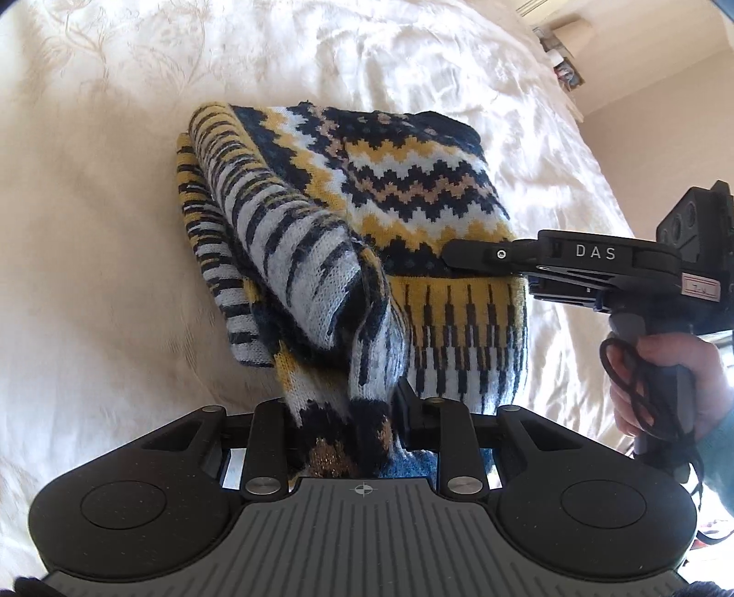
Query: Along the viewing direction, how far away is the surface at (x=158, y=208)? Tell me briefly.
Result: I'd say 142 mm.
Query: How far does the camera sit from the surface at (x=586, y=405)? Tell me briefly.
Result: About 374 mm from the camera.
Query: In this image, is the surface at (x=190, y=203) over 300 mm away from the camera?
Result: No.
Query: Estimate the distance between the camera and the surface at (x=429, y=95). Tell me briefly.
Result: It's about 325 mm away.
Query: Please compute the straight-line distance between the surface at (x=429, y=95) and the surface at (x=158, y=208). Tell me briefly.
Result: Roughly 313 mm in a straight line.
Query: The surface at (x=530, y=187) and the surface at (x=196, y=482): which one is nearer to the camera? Tell me briefly.
Result: Should be the surface at (x=196, y=482).
Query: Could you estimate how far the surface at (x=164, y=219) is from the camera? Tell me briefly.
Result: Depth: 143 mm.
